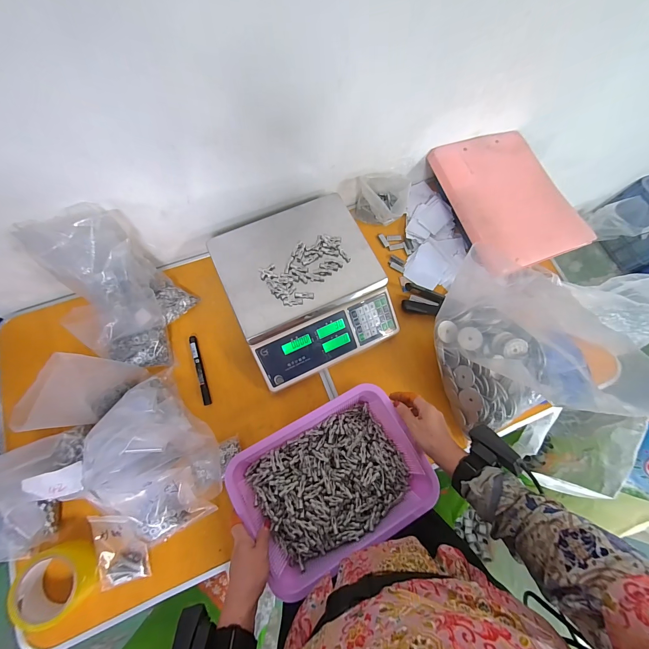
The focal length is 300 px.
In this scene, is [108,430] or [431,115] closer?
[108,430]

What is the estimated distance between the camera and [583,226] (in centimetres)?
63.7

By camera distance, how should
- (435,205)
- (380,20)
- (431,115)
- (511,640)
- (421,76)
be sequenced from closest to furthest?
(511,640) → (380,20) → (421,76) → (431,115) → (435,205)

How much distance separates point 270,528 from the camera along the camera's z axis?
18.65 inches

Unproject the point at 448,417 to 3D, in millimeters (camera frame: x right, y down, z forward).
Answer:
(253, 189, 605)

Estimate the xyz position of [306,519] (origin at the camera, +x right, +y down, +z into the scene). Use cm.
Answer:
(-2.9, 31.4, 47.6)

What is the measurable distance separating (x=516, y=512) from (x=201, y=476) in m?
0.479

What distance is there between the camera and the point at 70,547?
485mm

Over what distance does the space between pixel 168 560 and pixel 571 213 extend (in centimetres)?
103.7

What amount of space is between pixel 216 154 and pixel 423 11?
363 mm

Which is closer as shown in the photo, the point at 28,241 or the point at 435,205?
the point at 28,241

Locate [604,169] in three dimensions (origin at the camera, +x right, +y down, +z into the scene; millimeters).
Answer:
(1149, -637, 1216)

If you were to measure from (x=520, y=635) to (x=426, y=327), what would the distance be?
0.504 meters

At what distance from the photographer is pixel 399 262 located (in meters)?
0.694

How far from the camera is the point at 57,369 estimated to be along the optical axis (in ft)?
1.433

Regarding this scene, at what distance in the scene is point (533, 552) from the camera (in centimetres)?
32.3

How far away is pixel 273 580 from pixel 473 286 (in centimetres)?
63.5

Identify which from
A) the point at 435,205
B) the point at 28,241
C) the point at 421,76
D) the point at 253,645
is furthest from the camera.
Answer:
the point at 435,205

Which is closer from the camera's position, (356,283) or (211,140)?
(211,140)

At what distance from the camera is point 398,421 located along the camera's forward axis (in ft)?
1.681

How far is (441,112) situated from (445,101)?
0.021 meters

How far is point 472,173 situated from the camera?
639 mm

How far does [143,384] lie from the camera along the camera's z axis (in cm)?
55.5
